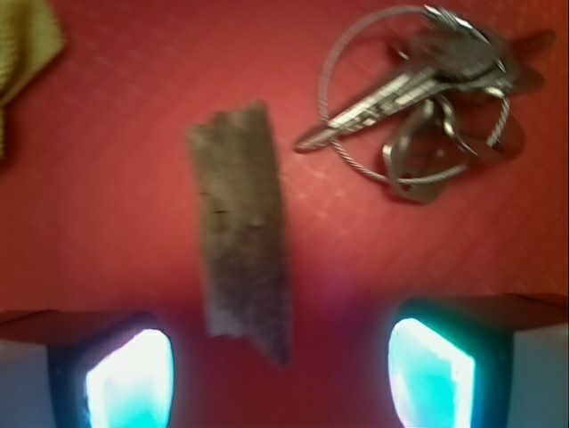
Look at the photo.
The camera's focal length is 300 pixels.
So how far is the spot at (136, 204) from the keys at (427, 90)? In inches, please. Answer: 3.7
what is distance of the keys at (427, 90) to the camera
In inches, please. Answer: 3.1
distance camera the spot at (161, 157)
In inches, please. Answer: 3.7
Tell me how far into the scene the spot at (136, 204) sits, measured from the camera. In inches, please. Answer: 3.7
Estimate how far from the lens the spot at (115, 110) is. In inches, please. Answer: 3.8
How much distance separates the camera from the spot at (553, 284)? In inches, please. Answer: 3.4
